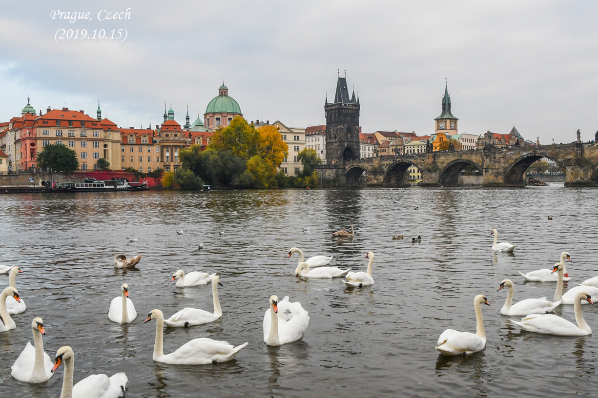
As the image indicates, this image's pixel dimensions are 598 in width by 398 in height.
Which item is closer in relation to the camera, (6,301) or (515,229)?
(6,301)

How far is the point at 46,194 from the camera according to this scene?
78.8 metres

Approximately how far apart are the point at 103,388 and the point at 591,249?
18.1 m

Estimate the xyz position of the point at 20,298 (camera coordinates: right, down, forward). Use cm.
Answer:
(-596, 214, 1163)

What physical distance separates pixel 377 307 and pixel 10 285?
305 inches

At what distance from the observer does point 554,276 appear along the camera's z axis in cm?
1371

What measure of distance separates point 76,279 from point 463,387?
1088 centimetres

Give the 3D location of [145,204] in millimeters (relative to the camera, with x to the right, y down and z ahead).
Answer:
(-14547, 543, 51582)

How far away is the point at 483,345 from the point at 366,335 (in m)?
1.97

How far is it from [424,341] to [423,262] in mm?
8224

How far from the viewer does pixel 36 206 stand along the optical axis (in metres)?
50.2

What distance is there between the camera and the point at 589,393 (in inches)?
284

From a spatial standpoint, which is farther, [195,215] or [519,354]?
[195,215]

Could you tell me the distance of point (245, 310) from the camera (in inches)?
446

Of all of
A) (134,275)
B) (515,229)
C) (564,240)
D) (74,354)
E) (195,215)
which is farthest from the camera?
(195,215)

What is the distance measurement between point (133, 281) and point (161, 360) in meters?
6.61

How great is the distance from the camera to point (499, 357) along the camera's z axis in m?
8.55

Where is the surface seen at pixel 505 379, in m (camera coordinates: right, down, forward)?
(2.91, 2.55, 7.71)

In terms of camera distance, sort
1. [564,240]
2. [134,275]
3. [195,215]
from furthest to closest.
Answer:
[195,215] → [564,240] → [134,275]

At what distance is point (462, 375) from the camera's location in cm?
786

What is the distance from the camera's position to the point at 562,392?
23.7ft

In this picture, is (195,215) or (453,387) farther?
(195,215)

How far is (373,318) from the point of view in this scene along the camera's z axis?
35.2 feet
